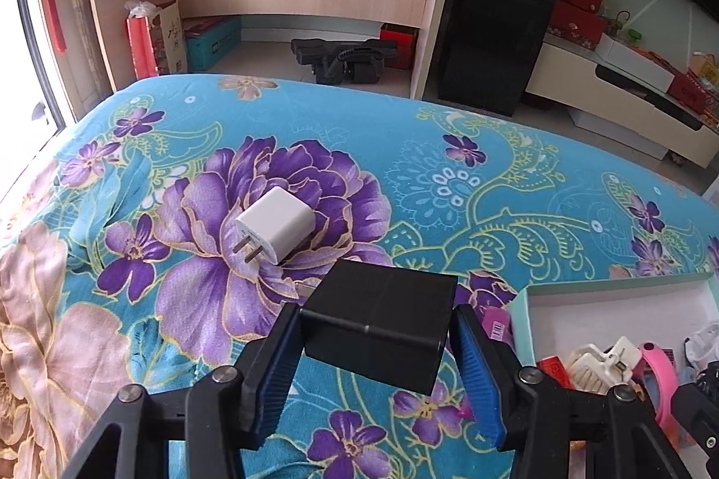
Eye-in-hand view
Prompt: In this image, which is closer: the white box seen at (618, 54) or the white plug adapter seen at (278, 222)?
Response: white plug adapter

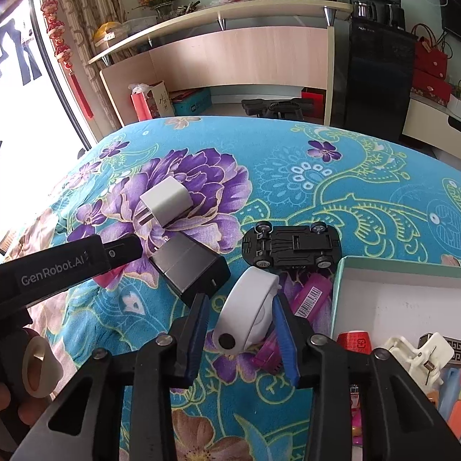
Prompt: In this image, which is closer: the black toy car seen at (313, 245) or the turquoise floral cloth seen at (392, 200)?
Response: black toy car

